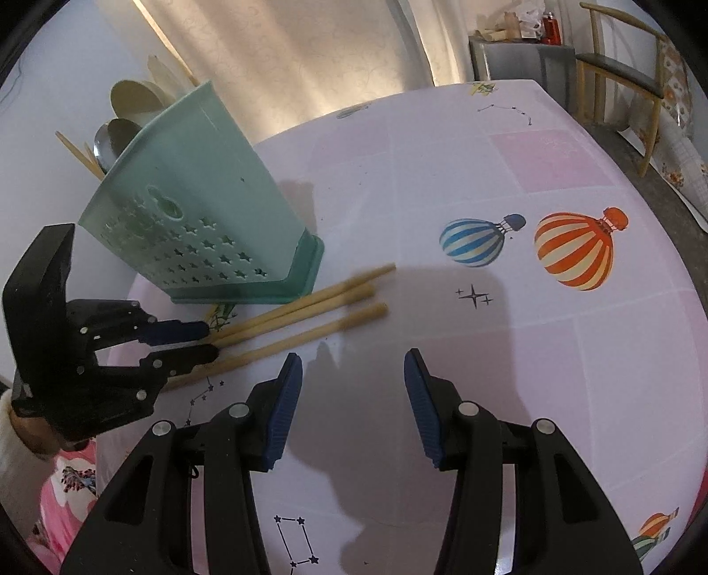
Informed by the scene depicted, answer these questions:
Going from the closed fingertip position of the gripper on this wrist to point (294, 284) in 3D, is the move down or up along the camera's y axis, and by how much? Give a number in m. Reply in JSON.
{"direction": "up", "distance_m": 0.041}

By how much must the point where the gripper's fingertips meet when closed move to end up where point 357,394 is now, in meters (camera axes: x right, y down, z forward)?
(0.002, 0.018, 0.008)

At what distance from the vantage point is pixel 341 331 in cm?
16.2

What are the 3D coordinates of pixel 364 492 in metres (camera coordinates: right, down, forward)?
(0.007, 0.098, 0.107)

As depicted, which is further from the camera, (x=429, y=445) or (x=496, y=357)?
(x=496, y=357)

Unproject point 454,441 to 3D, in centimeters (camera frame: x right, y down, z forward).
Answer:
(3.0, 4.3, 6.6)

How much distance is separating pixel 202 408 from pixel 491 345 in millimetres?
198

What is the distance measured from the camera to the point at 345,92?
124.4 cm

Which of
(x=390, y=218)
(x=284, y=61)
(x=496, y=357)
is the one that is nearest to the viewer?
(x=496, y=357)

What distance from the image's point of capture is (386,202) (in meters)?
0.21

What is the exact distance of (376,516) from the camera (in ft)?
0.32

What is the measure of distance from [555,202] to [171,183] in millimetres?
238

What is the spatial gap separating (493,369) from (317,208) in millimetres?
192

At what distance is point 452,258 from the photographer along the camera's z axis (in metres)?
0.16

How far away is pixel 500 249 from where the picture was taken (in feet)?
0.49

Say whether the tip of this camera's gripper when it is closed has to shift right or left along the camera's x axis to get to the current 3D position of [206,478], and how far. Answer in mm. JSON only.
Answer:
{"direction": "left", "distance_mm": 36}

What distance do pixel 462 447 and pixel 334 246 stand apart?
165 millimetres

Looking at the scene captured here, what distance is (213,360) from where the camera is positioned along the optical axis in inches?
7.27

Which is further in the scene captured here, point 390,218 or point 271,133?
point 271,133

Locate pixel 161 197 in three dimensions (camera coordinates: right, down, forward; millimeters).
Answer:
(-99, -49, 111)

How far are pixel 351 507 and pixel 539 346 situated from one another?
0.12 meters

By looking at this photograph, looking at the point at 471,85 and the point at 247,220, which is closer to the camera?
the point at 247,220

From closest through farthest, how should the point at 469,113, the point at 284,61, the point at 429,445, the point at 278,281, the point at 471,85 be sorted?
the point at 429,445
the point at 278,281
the point at 469,113
the point at 471,85
the point at 284,61

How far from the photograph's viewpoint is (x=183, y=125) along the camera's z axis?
3.41 inches

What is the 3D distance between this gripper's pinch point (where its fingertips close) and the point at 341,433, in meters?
0.04

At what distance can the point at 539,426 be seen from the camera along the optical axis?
62 mm

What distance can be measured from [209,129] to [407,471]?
0.19m
